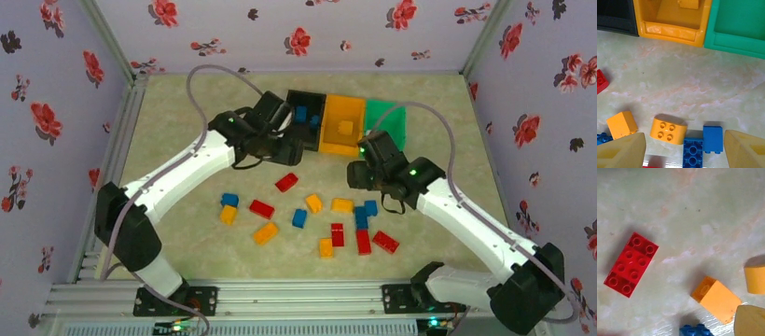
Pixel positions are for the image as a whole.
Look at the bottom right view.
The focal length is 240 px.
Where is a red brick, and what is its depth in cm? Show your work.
Position in the image: (632, 265)
Edge pixels: (616, 290), (646, 238)
Size in pixels = √((646 - 616)² + (290 - 238)²) = 60 px
True size ≈ 6.3 cm
Distance = focal length · true size / size in pixels = 240 · 6.3 / 60 = 25.2 cm
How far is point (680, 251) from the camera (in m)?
0.282
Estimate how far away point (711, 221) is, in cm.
28.9
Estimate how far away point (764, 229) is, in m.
0.298
